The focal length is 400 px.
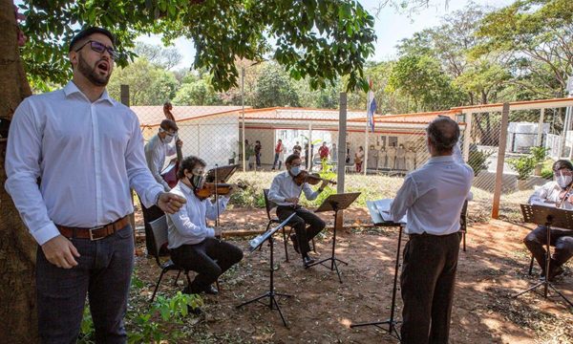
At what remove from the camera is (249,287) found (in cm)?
472

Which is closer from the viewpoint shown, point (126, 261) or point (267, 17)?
point (126, 261)

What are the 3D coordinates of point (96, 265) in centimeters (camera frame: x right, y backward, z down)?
(-95, -197, 46)

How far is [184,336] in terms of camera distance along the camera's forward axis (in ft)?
11.4

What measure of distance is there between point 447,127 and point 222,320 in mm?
2721

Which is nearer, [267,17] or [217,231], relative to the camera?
[217,231]

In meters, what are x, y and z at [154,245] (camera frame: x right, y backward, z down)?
(-1.34, -4.02, 0.74)

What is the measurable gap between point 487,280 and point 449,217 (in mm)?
2730

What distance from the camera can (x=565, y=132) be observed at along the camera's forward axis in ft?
55.7

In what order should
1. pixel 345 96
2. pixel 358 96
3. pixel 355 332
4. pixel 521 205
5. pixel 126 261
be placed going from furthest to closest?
pixel 358 96, pixel 345 96, pixel 521 205, pixel 355 332, pixel 126 261

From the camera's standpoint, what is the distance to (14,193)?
176cm

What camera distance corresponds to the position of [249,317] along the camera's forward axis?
3.96 metres

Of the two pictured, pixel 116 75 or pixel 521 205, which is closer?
pixel 521 205

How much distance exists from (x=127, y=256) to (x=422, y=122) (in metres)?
15.1

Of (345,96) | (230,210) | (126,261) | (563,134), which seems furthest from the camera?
(563,134)

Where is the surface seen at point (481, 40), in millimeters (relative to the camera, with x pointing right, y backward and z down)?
(12145, -24594, -8166)

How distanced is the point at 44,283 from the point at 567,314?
4867 mm

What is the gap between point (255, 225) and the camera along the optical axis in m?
7.34

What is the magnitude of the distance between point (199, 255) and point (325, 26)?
2716 mm

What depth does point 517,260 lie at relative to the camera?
580 centimetres

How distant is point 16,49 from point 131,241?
138 centimetres

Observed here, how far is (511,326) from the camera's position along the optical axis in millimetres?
3975

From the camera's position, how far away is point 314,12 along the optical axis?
3.78 m
